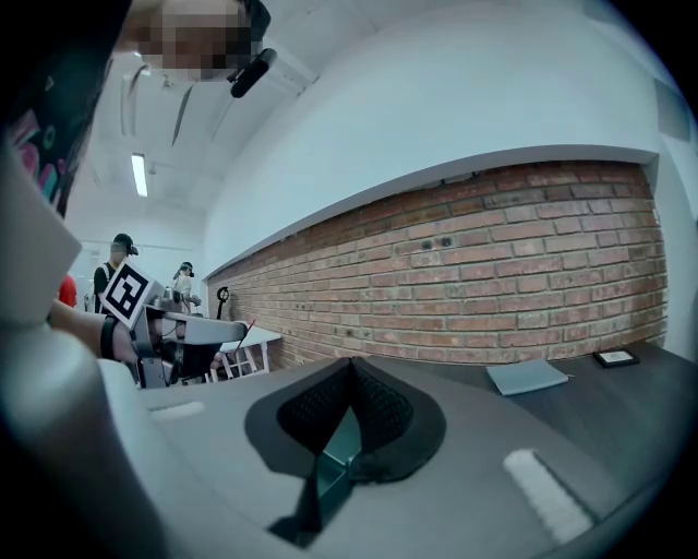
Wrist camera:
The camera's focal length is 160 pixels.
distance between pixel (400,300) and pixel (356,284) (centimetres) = 21
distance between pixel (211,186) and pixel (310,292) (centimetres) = 327
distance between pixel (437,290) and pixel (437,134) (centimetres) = 51
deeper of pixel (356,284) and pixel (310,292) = pixel (310,292)
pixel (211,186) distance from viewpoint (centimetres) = 227
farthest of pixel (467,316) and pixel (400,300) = pixel (400,300)
